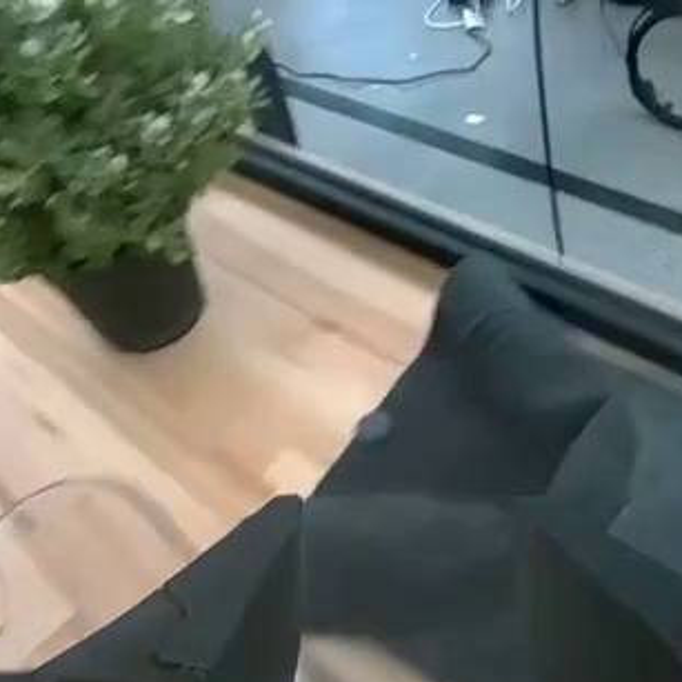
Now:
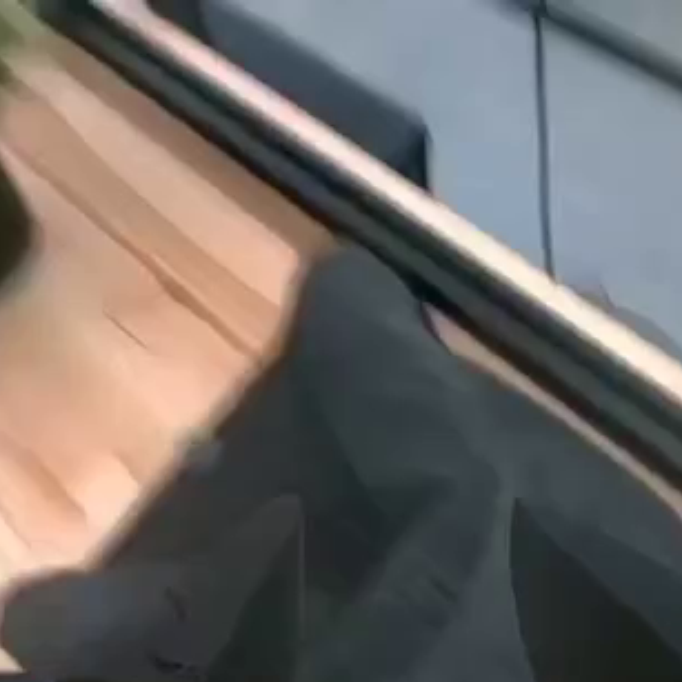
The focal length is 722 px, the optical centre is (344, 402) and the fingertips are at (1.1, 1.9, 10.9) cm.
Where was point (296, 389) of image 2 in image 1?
[445, 363]
